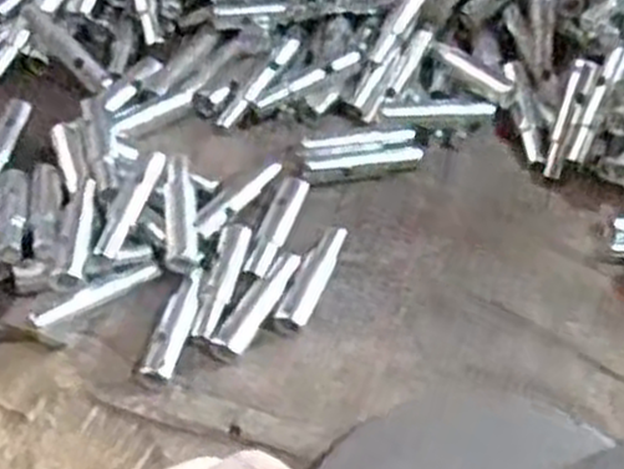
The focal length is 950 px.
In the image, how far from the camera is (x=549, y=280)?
379 mm

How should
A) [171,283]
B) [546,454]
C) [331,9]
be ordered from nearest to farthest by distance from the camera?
[546,454]
[171,283]
[331,9]

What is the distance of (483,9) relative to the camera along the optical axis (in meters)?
0.432

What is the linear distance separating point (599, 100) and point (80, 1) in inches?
9.31

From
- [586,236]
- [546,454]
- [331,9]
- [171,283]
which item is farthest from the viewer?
[331,9]

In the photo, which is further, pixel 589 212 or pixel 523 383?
pixel 589 212

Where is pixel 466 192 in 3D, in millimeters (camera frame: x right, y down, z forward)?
(66, -18, 405)

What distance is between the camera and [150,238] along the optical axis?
36.3 cm

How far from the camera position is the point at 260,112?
0.413 metres

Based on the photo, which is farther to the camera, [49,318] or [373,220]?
[373,220]

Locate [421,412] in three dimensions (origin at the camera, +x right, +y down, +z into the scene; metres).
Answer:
(0.039, 0.063, 0.333)

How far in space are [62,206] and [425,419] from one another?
0.522 feet

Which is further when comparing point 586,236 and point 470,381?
point 586,236

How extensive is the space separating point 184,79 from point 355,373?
16.4 centimetres

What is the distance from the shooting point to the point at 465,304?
36.7 cm

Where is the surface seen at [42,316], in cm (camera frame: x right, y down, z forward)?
(-9.5, 2.9, 33.5)

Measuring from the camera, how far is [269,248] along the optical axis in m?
0.367

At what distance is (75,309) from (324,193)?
113 mm

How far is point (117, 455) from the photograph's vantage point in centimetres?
31.3

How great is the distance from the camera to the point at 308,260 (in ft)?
1.198

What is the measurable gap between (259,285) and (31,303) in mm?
84

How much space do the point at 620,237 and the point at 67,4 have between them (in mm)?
266

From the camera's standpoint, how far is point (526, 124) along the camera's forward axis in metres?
0.421
